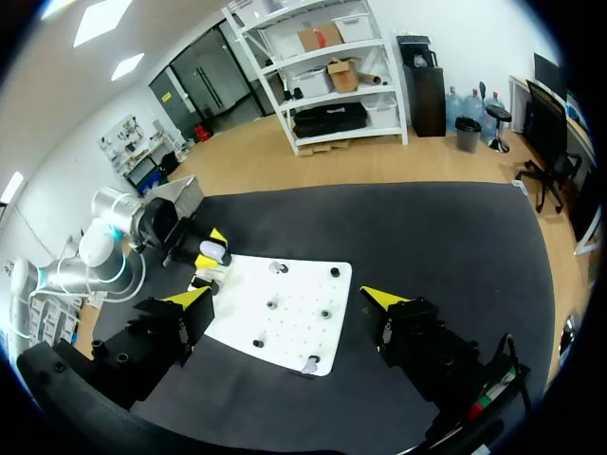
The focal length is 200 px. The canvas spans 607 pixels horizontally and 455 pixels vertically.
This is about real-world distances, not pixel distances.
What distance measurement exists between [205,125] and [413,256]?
510.8cm

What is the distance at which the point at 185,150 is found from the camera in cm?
430.9

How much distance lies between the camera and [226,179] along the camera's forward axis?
235.5 cm

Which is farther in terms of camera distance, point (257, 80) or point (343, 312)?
point (257, 80)

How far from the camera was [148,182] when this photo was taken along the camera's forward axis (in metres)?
3.06

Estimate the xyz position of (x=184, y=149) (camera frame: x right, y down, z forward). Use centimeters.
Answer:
(-271.3, -181.7, 433.8)

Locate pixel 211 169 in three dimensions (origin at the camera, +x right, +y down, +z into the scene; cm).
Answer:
(-120.8, -78.6, 281.1)

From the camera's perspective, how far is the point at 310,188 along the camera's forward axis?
0.42 metres

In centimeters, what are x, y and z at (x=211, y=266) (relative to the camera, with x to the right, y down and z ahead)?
(-14.5, 8.3, 33.9)

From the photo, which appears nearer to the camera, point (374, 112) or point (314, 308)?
point (314, 308)

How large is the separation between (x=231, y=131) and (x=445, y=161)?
3.92 metres

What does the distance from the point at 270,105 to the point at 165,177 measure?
252.7 centimetres

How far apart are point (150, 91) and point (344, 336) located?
5.79m

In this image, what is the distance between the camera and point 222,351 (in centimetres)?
25.0

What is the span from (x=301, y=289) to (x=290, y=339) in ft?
0.24

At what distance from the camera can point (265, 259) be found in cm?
33.5

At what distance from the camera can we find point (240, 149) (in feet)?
9.44

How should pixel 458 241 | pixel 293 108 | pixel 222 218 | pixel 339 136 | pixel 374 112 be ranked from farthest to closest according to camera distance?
pixel 293 108, pixel 339 136, pixel 374 112, pixel 222 218, pixel 458 241

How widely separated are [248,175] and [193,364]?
2.11 meters

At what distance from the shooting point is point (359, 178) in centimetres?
150.8

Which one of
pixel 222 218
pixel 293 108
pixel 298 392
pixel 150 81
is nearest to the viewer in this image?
pixel 298 392

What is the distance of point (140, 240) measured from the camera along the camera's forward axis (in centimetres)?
32.2

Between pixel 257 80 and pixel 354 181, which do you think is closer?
pixel 354 181
